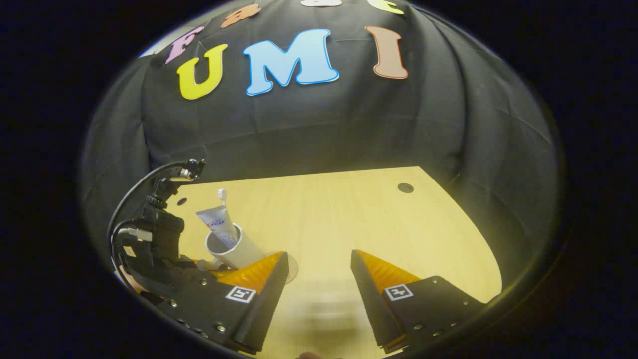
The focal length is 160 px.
Along the camera's viewing axis, the coaster located at 292,266 is 27 cm out.
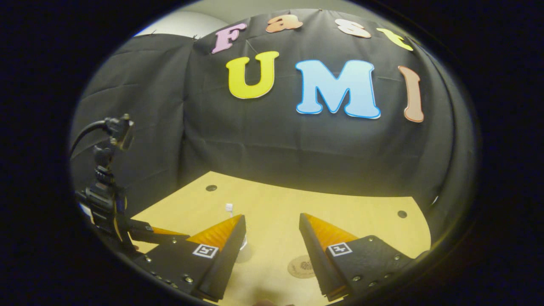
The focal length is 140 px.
Along the camera's viewing axis, the spot at pixel 301,54 is 46 cm out.
